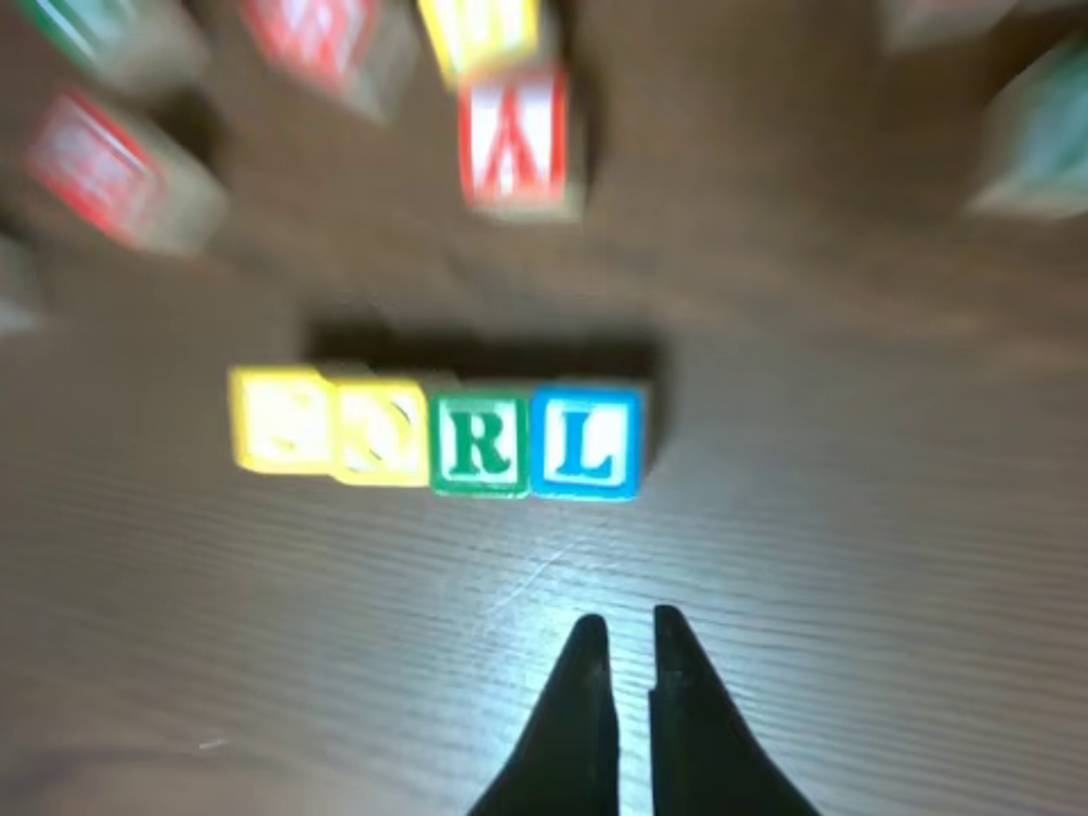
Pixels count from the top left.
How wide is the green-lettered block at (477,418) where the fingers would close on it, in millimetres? Something like 29 millimetres.
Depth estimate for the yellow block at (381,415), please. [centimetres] Close to 22.1 centimetres.
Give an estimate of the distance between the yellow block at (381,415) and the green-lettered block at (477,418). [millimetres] The distance is about 30 millimetres.
